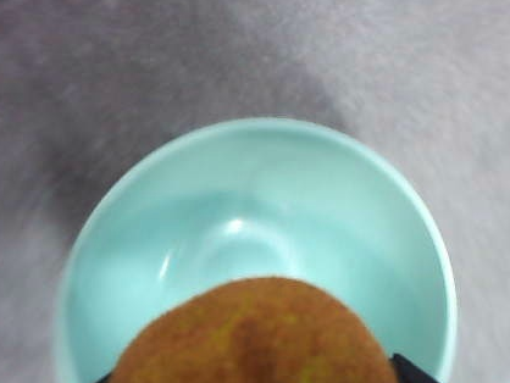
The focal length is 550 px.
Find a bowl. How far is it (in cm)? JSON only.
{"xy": [245, 196], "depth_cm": 20.5}
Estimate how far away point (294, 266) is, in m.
0.22
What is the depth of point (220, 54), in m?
0.22
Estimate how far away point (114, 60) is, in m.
0.21
